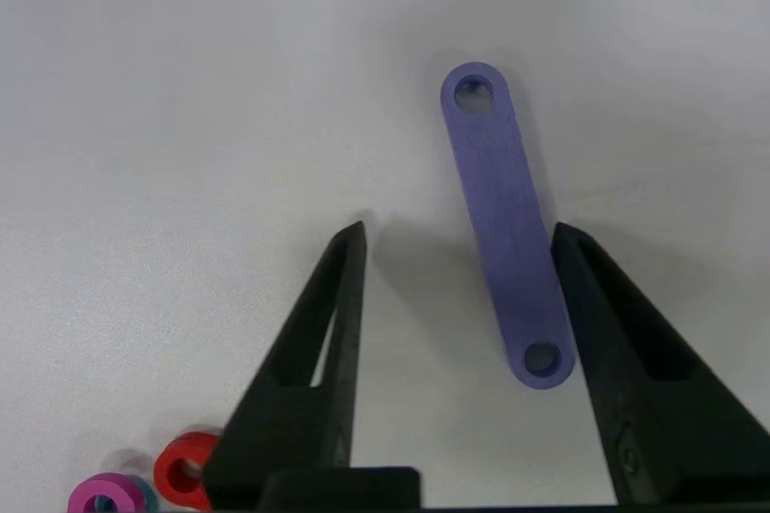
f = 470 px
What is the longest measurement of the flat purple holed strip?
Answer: Around 3.5 in.
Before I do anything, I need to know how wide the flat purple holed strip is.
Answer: Around 0.7 in.
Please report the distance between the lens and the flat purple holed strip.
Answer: Around 4.9 in.
